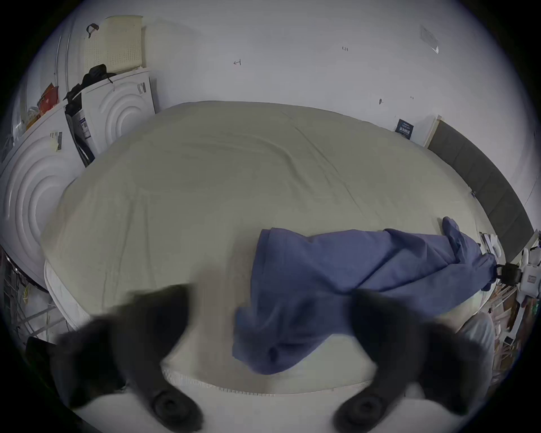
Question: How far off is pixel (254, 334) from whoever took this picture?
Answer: approx. 12.3 cm

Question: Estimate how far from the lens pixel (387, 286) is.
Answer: approx. 15.2 cm

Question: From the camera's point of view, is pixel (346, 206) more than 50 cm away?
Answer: nope

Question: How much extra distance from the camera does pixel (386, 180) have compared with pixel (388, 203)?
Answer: approx. 5.6 cm

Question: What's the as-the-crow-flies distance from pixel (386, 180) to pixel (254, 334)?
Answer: approx. 41.4 cm

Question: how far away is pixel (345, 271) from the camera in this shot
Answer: approx. 15.8 cm

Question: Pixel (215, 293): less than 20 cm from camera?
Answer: yep

